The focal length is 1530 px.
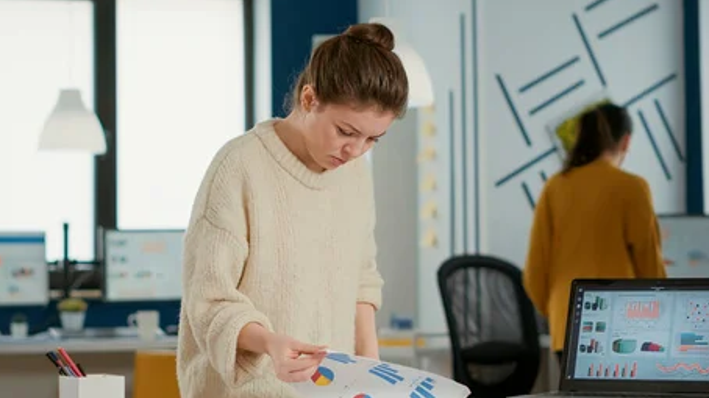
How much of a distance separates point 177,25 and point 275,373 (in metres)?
5.95

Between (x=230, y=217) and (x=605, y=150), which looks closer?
(x=230, y=217)

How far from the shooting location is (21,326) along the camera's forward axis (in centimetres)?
679

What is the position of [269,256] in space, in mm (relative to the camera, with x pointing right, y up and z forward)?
(-151, -103, 2719)

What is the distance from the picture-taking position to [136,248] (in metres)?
6.95

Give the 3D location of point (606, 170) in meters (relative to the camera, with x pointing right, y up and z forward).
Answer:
(0.84, 0.09, 5.12)

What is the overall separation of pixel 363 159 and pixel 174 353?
65.4 inches

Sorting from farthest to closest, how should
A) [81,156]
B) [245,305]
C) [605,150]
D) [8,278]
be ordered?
[81,156] → [8,278] → [605,150] → [245,305]

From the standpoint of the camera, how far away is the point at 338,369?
2474 millimetres

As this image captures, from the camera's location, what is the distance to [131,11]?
8170 mm

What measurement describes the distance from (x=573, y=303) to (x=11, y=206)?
5.38 meters

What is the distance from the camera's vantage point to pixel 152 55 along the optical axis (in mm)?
8211

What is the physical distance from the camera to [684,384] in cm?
285

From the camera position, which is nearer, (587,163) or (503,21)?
(587,163)

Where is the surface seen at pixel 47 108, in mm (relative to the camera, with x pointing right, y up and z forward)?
(-1599, 472, 7945)

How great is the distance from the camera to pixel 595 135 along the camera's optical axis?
518 centimetres

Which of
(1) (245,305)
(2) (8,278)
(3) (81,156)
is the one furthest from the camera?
(3) (81,156)

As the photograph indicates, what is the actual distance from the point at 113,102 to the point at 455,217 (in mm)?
1969

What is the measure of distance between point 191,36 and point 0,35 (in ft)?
3.44

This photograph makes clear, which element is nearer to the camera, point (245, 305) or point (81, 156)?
point (245, 305)

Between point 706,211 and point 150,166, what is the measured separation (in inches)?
114

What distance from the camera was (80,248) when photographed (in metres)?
8.03

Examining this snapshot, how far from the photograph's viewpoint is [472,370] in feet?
19.4
